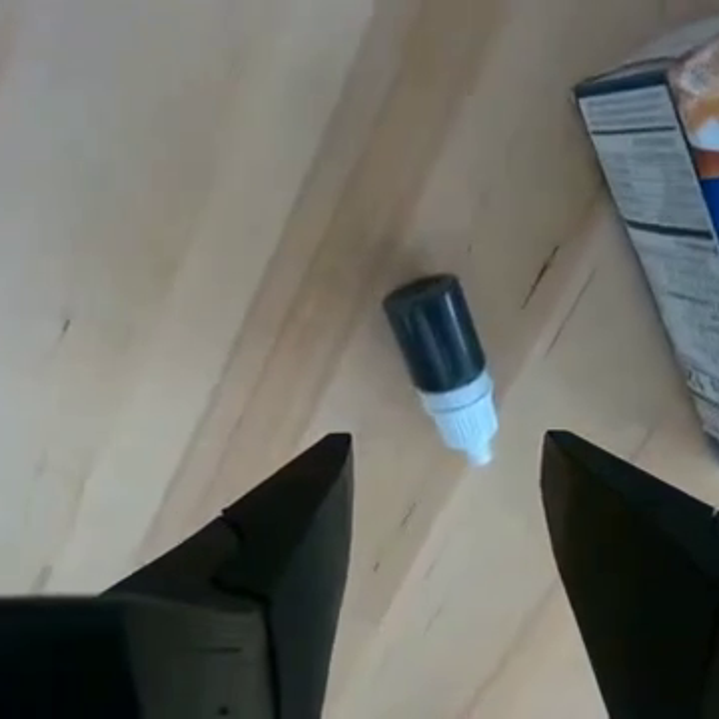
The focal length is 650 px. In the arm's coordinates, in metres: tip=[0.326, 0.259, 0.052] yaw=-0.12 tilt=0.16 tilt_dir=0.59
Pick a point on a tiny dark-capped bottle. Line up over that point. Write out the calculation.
Tiny dark-capped bottle: pixel (442, 360)
Where the gripper would land: (422, 388)
Offset right in the image ≈ 0.004 m
Offset up in the image ≈ 0.008 m
Image right, in the arm's axes = (cos(yaw), sin(yaw)) = (cos(-0.12), sin(-0.12)) = (0.993, -0.120)
Image up, in the arm's axes = (-sin(yaw), cos(yaw)) = (0.120, 0.993)
Move = offset right * image right + offset up * image up = 0.004 * (0.993, -0.120) + 0.008 * (0.120, 0.993) = (0.005, 0.007) m
Target = tip + move = (0.326, 0.259) + (0.005, 0.007) = (0.331, 0.266) m
Distance to move = sqrt(0.005^2 + 0.007^2) = 0.009 m
Already lined up (within 0.02 m)? 0.009 < 0.02, so yes
